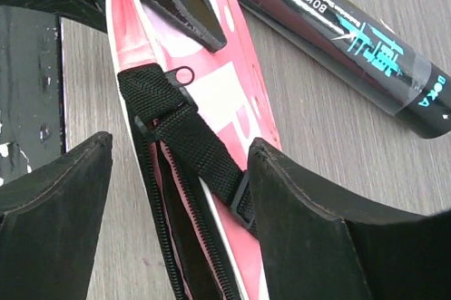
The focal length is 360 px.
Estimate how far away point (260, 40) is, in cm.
39.2
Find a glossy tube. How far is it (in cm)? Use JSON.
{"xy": [353, 45], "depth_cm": 34.3}
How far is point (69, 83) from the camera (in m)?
0.357
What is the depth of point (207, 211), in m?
0.154
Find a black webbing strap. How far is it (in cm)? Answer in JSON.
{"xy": [153, 98], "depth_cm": 15.1}
